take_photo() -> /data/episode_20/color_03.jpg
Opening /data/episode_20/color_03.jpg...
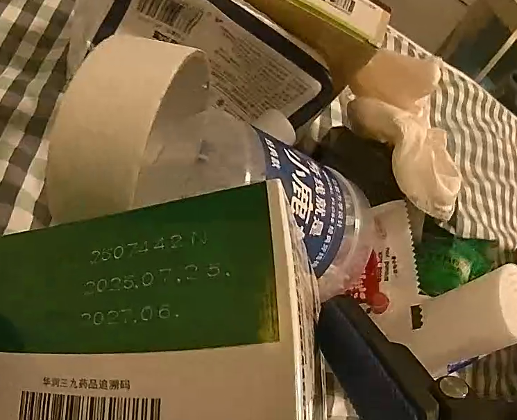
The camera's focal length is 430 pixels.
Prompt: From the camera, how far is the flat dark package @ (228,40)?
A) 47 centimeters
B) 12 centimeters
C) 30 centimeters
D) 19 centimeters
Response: D

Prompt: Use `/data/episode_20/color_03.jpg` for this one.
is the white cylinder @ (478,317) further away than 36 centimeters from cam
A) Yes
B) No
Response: B

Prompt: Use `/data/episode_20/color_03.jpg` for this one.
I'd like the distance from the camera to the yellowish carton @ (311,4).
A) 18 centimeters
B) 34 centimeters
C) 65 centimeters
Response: A

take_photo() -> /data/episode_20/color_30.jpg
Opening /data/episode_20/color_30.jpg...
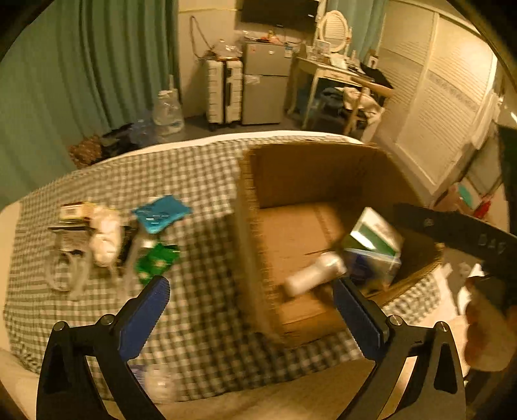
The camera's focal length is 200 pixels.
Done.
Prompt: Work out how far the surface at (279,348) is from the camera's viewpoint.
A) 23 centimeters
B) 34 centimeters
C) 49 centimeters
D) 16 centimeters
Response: A

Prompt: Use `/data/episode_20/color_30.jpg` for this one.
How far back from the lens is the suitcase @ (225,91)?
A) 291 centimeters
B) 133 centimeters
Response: B

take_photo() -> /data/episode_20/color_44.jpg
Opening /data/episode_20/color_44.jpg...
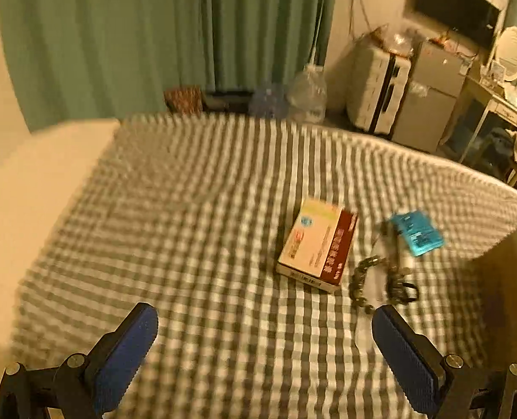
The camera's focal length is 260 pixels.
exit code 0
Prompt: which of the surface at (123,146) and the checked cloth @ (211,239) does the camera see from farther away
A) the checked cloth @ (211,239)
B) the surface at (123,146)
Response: B

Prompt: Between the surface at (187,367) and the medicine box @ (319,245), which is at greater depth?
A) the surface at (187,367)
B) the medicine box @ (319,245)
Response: B

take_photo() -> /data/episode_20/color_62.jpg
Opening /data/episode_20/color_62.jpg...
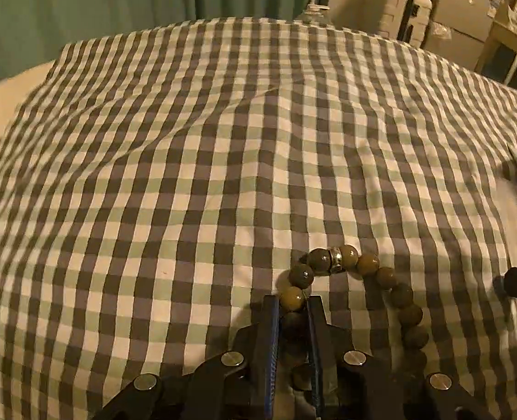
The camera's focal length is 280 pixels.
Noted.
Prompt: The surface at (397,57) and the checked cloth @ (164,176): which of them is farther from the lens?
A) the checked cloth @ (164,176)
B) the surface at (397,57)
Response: B

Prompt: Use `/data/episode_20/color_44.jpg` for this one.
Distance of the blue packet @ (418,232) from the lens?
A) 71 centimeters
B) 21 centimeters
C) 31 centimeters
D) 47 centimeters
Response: C

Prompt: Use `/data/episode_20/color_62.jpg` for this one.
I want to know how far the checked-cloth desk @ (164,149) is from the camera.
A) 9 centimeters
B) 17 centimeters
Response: B

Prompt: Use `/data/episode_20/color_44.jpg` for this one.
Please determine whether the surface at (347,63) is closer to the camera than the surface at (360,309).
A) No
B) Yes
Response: A

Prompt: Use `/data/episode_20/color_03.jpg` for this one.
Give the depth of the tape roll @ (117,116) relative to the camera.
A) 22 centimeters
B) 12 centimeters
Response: B

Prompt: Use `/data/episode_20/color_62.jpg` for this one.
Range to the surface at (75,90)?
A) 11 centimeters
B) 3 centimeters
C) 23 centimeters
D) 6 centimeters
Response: C

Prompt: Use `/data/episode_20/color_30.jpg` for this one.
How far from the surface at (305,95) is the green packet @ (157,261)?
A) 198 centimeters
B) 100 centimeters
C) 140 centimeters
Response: A

